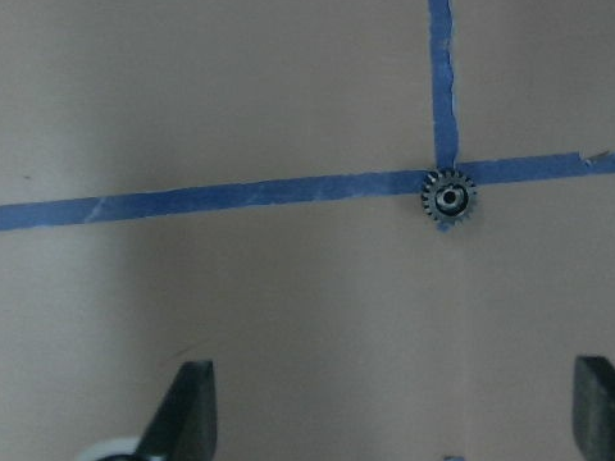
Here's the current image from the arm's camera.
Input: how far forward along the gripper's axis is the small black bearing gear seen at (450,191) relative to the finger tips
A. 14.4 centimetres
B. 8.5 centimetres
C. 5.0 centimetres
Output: B. 8.5 centimetres
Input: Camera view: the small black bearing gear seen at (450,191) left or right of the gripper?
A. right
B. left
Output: A. right
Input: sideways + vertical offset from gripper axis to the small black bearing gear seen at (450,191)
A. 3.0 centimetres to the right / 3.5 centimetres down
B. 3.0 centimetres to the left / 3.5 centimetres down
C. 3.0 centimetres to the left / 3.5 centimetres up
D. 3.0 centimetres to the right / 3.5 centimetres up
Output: D. 3.0 centimetres to the right / 3.5 centimetres up
